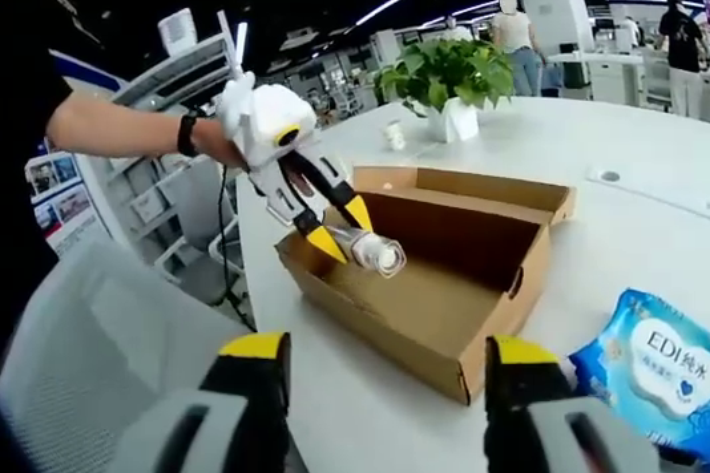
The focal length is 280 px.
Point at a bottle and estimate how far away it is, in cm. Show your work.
Location: (370, 250)
Edge pixels: (357, 264), (371, 233)
Size in the image = √((371 - 357)² + (264 - 233)²) = 34 px
True size ≈ 3.1 cm
Depth = focal length × true size / size in the image = 280 × 3.1 / 34 = 25.5 cm
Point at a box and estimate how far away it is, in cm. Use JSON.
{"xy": [471, 233], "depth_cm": 30.4}
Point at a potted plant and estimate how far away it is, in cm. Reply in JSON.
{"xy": [447, 77], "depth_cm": 63.7}
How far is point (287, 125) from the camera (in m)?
0.218
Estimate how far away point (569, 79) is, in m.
3.349
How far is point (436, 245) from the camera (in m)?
0.360
